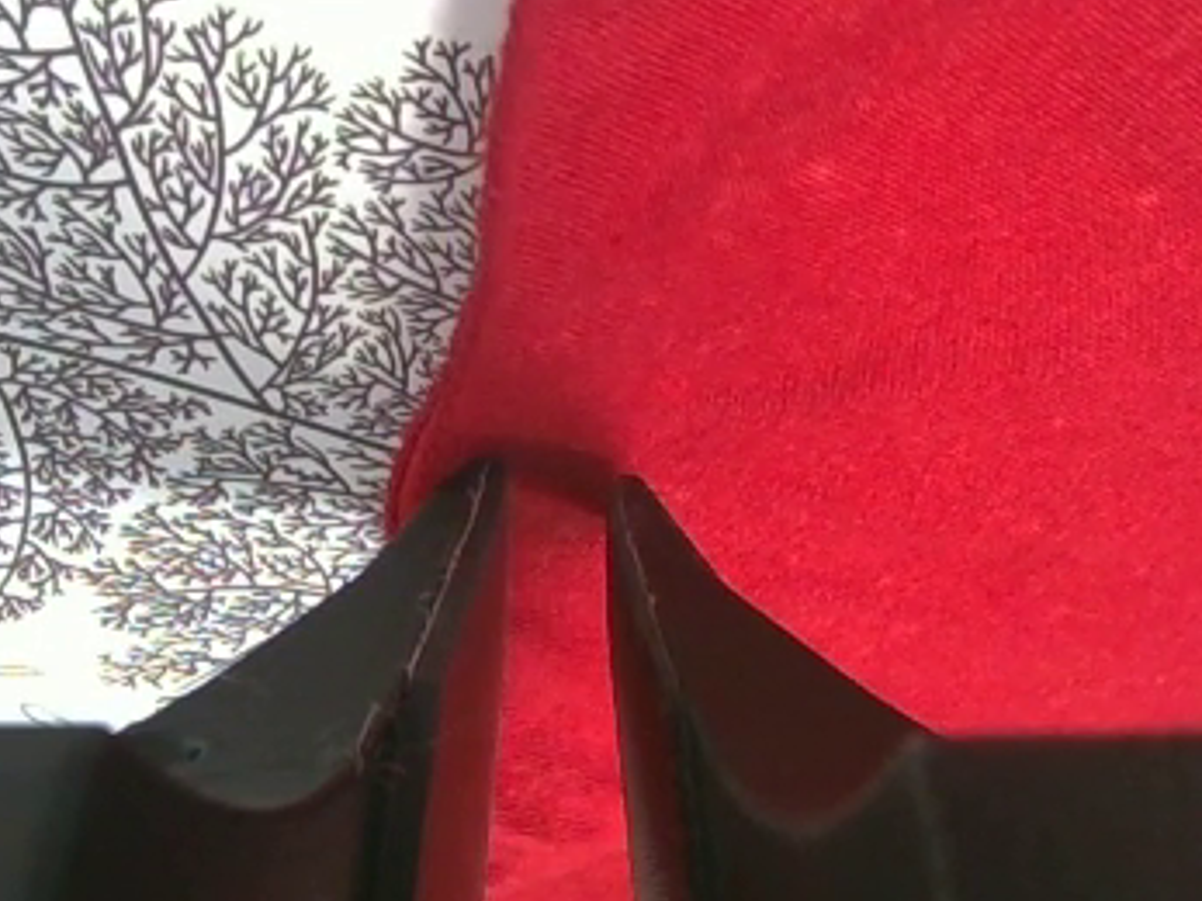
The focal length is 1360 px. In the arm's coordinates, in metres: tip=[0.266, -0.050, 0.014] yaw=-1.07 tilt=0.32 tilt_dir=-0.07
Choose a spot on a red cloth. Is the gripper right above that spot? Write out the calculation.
Red cloth: pixel (1089, 181)
Where the gripper would land: (543, 486)
Error right in the picture ≈ 0.055 m
Error up in the picture ≈ 0.035 m
Picture right, in the arm's axes = (cos(yaw), sin(yaw)) = (cos(-1.07), sin(-1.07)) = (0.480, -0.877)
Picture up, in the arm's axes = (-sin(yaw), cos(yaw)) = (0.877, 0.480)
Move = error right × picture right + error up × picture up = 0.055 × (0.480, -0.877) + 0.035 × (0.877, 0.480) = (0.057, -0.031) m
New position = tip + move = (0.266, -0.050) + (0.057, -0.031) = (0.323, -0.081) m
Length of the move = √(0.057² + (-0.031)²) = 0.065 m
Lined up (within 0.02 m)? 0.065 ≥ 0.02, so no
